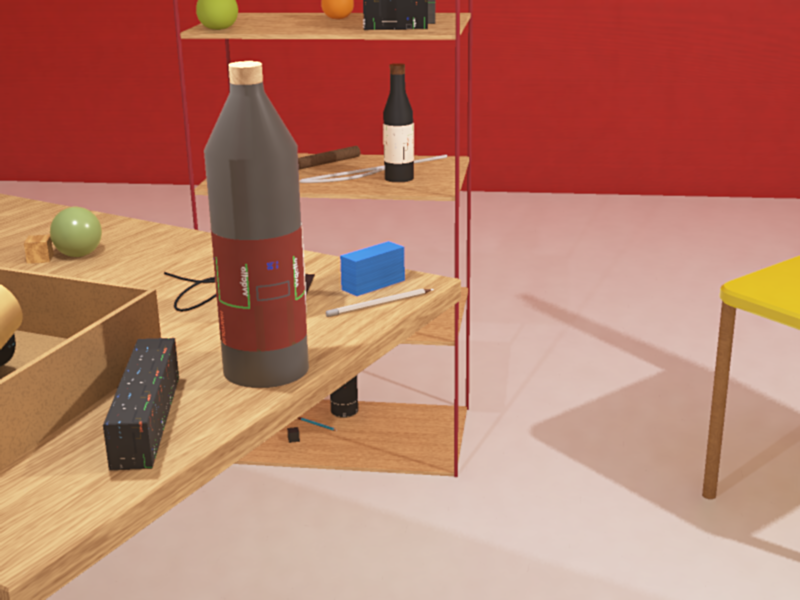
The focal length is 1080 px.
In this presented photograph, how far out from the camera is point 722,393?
2.13 m

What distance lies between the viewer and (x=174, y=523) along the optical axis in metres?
2.17

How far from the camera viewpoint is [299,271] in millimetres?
1060

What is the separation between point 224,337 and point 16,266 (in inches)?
18.93

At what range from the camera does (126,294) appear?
1.14m

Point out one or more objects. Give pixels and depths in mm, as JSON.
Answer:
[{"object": "pencil", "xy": [376, 302], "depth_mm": 1266}, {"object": "bottle", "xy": [256, 237], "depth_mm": 1017}]

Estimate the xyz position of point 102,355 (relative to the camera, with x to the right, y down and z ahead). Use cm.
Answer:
(-28.9, 5.4, 105.3)

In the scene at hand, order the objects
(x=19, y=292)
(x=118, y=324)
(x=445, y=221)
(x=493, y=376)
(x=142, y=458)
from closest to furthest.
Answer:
1. (x=142, y=458)
2. (x=118, y=324)
3. (x=19, y=292)
4. (x=493, y=376)
5. (x=445, y=221)

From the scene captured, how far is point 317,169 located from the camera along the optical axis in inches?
90.15

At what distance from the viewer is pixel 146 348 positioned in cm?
105.8

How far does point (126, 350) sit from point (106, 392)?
48 millimetres

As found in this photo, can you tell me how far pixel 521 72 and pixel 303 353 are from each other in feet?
10.54

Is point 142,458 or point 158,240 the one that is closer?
point 142,458

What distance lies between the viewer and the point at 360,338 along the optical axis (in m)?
1.18

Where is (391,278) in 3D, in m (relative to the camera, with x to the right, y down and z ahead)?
(-0.010, -0.026, 1.330)

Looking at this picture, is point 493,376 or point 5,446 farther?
point 493,376

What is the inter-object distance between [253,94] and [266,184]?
3.27 inches

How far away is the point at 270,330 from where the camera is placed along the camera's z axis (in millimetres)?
1054
